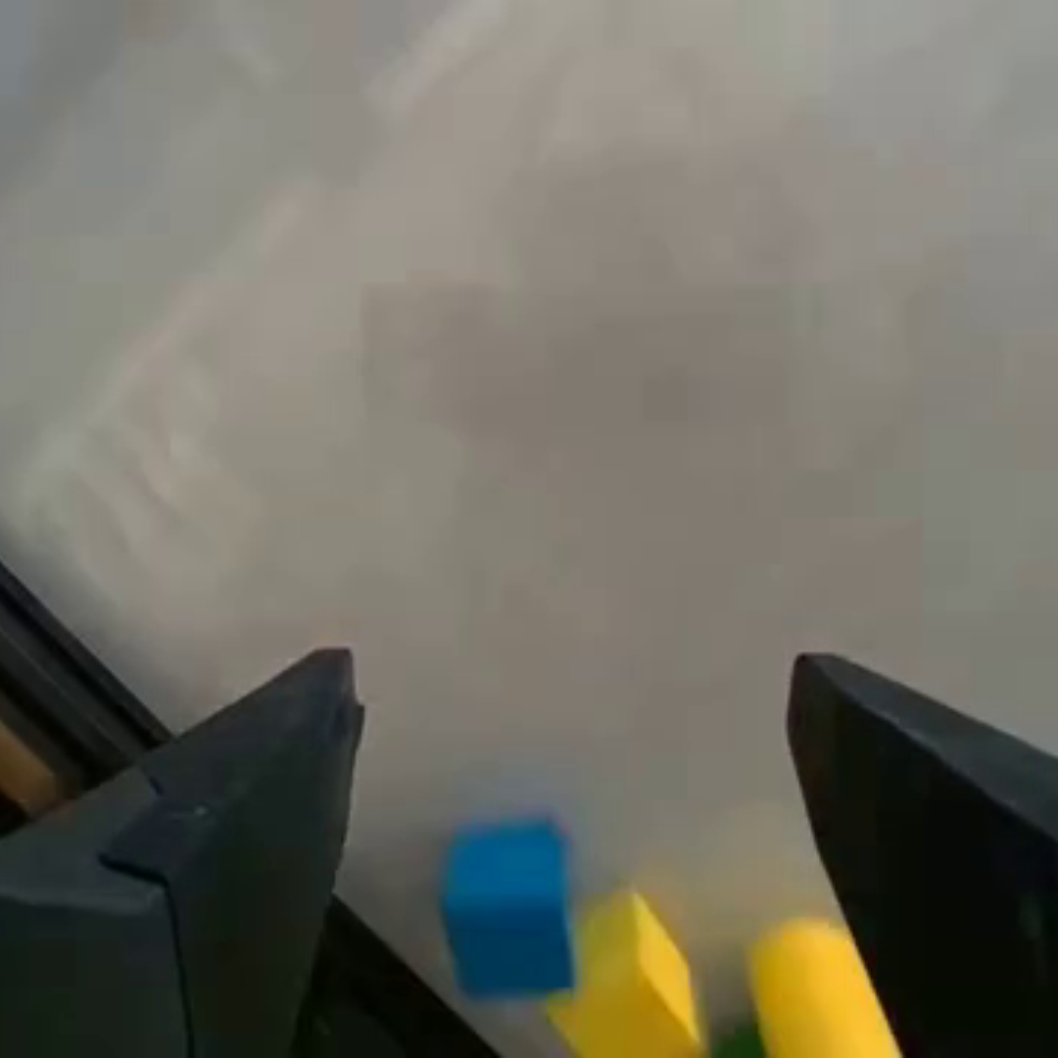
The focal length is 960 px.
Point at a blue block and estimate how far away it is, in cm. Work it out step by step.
Location: (506, 877)
Edges: (499, 825), (512, 995)
Apparent size = √((512 − 499)² + (995 − 825)²) = 170 px
True size ≈ 4.1 cm
Depth = focal length × true size / apparent size = 960 × 4.1 / 170 = 23.2 cm
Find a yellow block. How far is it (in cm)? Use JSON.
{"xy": [624, 1015], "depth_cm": 23.6}
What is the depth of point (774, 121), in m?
0.195
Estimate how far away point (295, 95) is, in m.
0.201
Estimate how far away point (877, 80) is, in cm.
19.1
